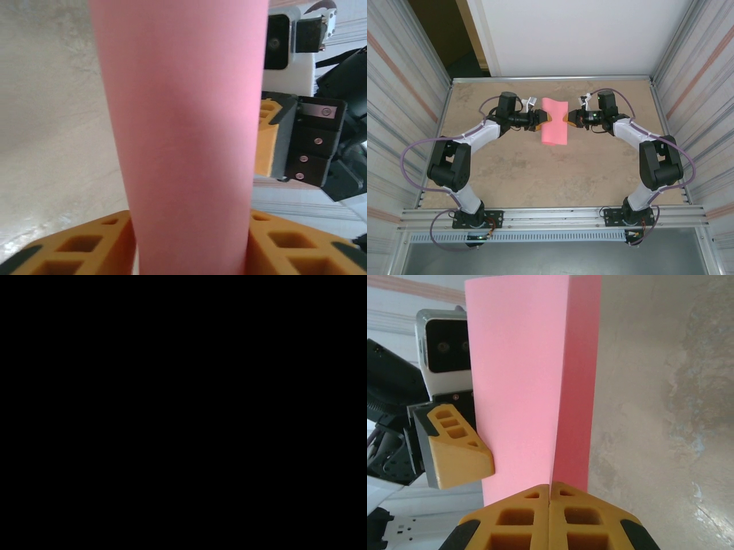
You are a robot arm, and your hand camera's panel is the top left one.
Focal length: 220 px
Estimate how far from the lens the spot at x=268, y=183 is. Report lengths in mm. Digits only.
742
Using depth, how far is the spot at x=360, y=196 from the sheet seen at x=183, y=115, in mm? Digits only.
306
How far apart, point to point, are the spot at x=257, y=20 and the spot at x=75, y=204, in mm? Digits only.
269
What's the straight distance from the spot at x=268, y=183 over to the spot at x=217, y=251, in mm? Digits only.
745
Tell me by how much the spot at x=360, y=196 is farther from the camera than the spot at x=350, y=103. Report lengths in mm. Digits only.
48
